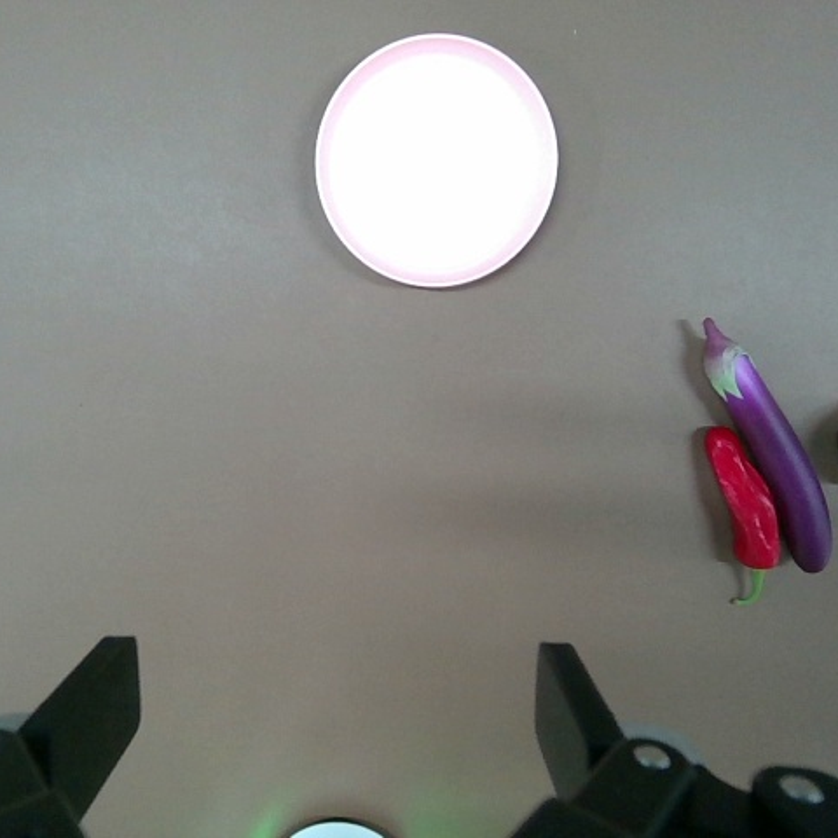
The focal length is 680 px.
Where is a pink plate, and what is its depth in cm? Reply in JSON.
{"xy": [437, 161], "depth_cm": 56.9}
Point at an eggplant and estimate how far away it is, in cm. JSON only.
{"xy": [772, 451], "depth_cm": 58.2}
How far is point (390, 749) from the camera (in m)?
0.680
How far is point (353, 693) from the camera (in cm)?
66.9
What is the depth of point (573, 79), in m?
0.562
